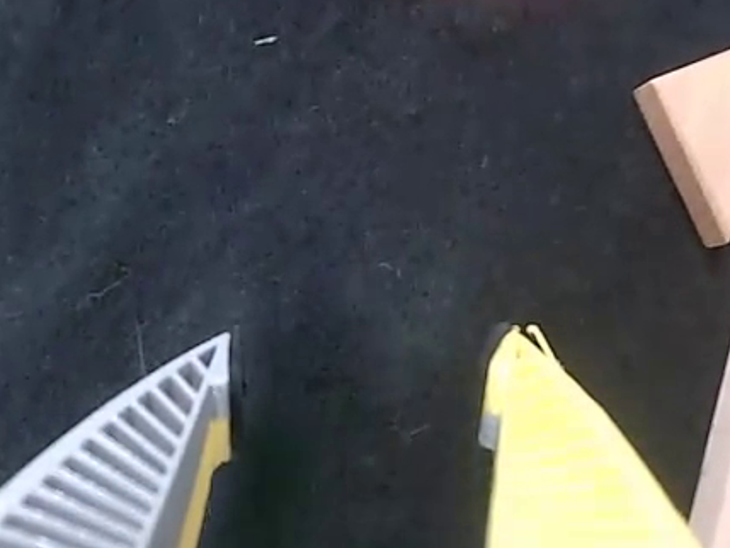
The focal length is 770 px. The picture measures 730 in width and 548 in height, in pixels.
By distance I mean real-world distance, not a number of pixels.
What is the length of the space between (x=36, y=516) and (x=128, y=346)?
0.176ft

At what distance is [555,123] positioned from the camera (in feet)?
0.512

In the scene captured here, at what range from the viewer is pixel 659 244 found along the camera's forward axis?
157 millimetres

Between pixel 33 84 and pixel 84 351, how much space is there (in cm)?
5.1

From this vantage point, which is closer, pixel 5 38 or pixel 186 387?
pixel 186 387

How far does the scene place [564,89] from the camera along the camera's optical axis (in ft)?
0.514

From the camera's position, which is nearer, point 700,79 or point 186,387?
point 186,387

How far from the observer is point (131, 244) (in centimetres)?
13.9

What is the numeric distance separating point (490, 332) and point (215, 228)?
0.055 metres

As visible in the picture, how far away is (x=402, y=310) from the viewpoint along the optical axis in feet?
0.484

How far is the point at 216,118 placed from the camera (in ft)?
0.473

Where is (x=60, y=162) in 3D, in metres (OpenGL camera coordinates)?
(-0.056, 0.021, -0.138)

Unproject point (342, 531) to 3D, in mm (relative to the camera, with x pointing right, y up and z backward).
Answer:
(-4, -46, -142)

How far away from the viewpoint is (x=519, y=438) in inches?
4.25

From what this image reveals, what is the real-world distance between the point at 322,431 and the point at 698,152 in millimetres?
89

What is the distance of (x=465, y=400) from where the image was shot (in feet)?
0.486

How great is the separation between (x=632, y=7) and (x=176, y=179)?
3.83 inches

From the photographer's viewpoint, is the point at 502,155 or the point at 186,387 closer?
the point at 186,387

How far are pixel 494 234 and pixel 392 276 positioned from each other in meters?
0.022

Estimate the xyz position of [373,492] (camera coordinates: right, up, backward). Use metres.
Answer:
(0.001, -0.040, -0.143)

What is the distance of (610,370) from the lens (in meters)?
0.154
